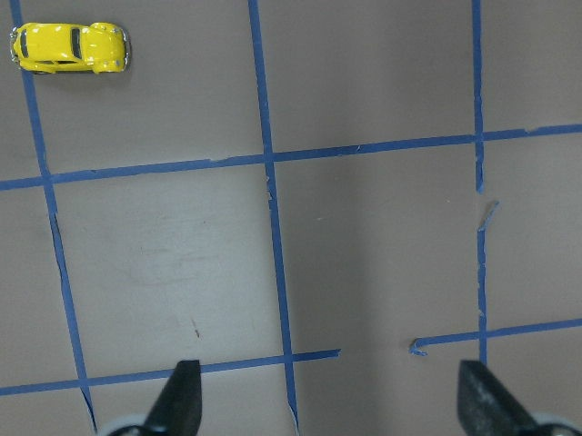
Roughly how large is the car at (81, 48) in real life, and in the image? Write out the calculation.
True span ≈ 11.6 cm
Endpoints: (10, 48), (130, 48)
Apparent span = 130 − 10 = 120 px
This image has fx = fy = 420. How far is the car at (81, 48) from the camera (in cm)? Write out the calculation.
Distance from the camera = focal length × true span / apparent span = 420 × 11.6 / 120 = 40.6 cm
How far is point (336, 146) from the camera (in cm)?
46.8
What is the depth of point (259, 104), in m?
0.456
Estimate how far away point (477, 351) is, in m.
0.513
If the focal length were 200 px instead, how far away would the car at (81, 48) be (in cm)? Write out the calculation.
Distance from the camera = focal length × true span / apparent span = 200 × 11.6 / 120 = 19.3 cm
